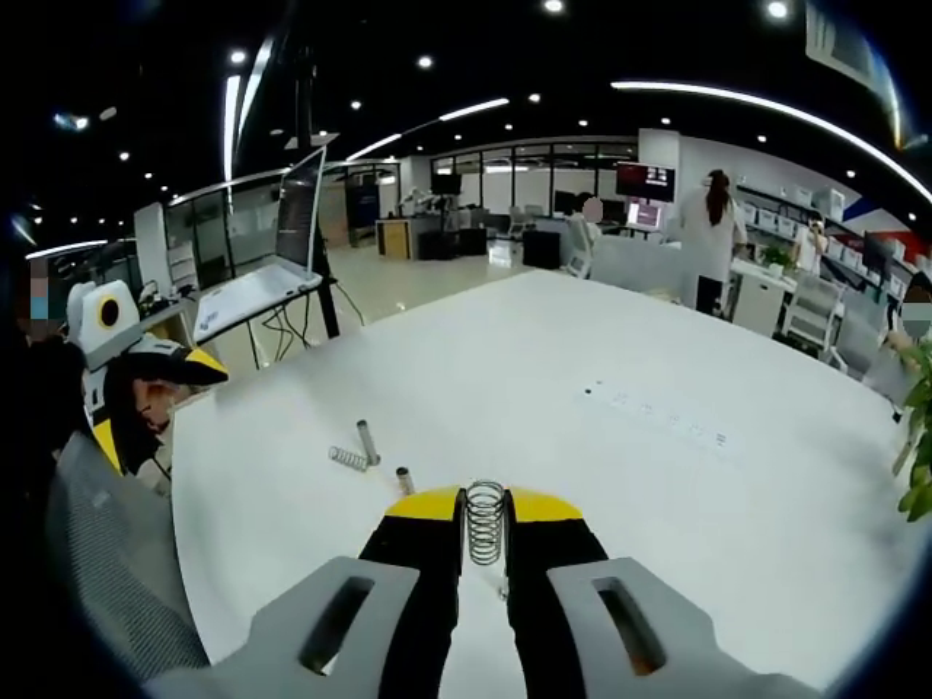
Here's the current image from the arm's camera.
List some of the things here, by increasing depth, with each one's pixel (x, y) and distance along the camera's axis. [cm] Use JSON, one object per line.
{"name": "metal cylinder", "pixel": [404, 476], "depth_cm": 24.1}
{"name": "computer monitor", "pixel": [300, 188], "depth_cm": 47.8}
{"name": "laptop", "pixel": [289, 273], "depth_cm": 55.0}
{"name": "computer monitor", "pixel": [634, 179], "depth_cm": 252.8}
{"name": "white office chair", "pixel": [580, 264], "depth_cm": 255.2}
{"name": "computer monitor", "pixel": [641, 216], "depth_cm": 269.4}
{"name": "computer monitor", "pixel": [441, 184], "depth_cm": 457.3}
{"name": "computer monitor", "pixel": [564, 201], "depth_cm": 466.8}
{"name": "computer monitor", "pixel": [613, 211], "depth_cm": 467.6}
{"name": "white office chair", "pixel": [520, 222], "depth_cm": 542.1}

